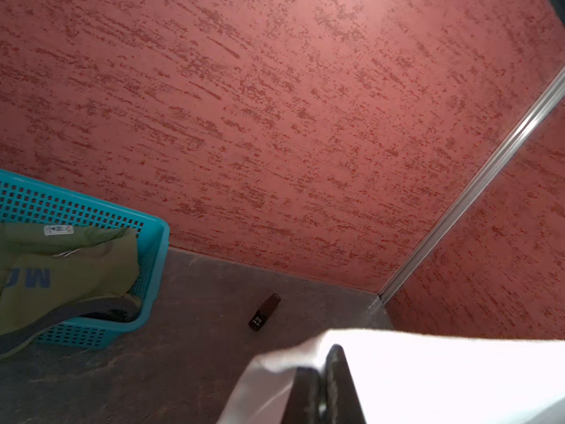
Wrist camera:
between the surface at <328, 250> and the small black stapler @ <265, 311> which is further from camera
surface at <328, 250>
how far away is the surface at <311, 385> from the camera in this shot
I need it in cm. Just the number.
7.8
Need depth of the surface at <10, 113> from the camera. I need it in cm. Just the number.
59.3
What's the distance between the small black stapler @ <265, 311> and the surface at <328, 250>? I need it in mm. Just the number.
304
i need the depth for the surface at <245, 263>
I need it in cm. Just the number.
92.2
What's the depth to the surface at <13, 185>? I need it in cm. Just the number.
61.0
